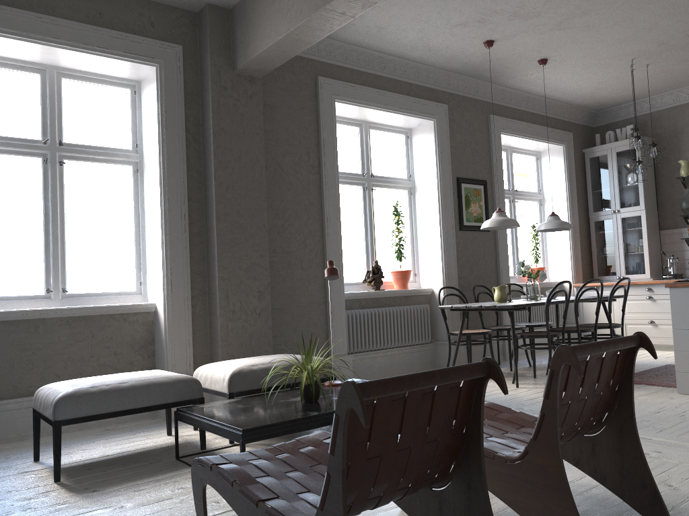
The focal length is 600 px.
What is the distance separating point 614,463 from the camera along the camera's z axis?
2.28 meters

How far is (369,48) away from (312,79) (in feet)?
2.29

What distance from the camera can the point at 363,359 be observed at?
19.8ft

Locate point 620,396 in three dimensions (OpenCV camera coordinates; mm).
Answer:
(951, 526, 2269)

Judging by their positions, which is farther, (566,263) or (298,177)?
(566,263)

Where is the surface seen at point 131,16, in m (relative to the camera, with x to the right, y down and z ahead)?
(-1.85, -1.88, 4.62)

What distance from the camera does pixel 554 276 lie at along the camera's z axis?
329 inches

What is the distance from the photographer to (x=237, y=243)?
190 inches

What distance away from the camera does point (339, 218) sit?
5707 mm

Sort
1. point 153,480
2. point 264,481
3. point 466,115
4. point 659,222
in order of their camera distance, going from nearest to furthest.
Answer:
point 264,481 < point 153,480 < point 466,115 < point 659,222

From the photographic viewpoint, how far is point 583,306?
315 inches

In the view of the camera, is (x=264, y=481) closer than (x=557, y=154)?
Yes

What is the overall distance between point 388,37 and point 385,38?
35 mm

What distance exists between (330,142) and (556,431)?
4245 millimetres

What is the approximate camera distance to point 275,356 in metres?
4.27

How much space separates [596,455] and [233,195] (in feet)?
11.3

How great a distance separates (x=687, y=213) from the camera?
7584 mm

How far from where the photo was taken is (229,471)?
6.19 ft

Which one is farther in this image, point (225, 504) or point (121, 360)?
point (121, 360)

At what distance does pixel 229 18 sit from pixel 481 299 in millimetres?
4022

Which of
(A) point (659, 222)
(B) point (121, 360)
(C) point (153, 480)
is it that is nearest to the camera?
(C) point (153, 480)

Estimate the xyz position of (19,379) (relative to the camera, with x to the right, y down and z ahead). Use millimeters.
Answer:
(-2447, 853, 4161)

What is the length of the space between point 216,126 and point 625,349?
3.65 meters
